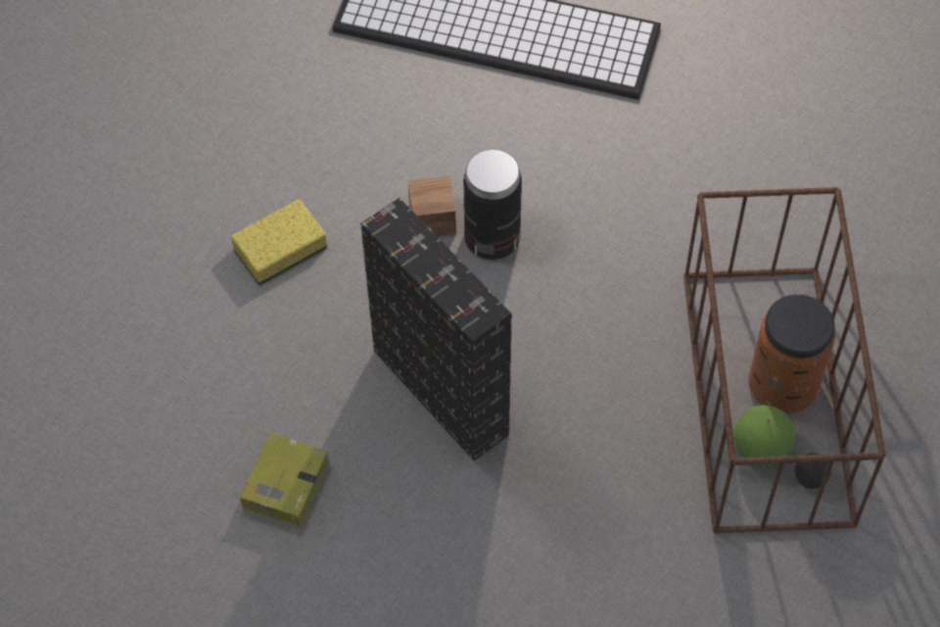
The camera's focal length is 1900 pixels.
How far off is the block located at (434,204) from whoever took this picture? Measure in m.
Roughly 2.42 metres.
Roughly how much farther back than the box located at (284,479) is the keyboard located at (515,37)? Measure in m.
0.35 metres.
What's the distance to pixel (633,217) from the camera position? Measure in m.
2.47 metres, roughly.
the depth at pixel (128,133)? Measure in m.
Its depth is about 2.54 metres.
Determine whether pixel (448,13) is positioned farther from the camera than pixel (813,467). (yes/no)
Yes.
What's the spatial distance between pixel (813,467) and the keyboard located at (515,37)? Measure in m.
About 0.75 metres apart.
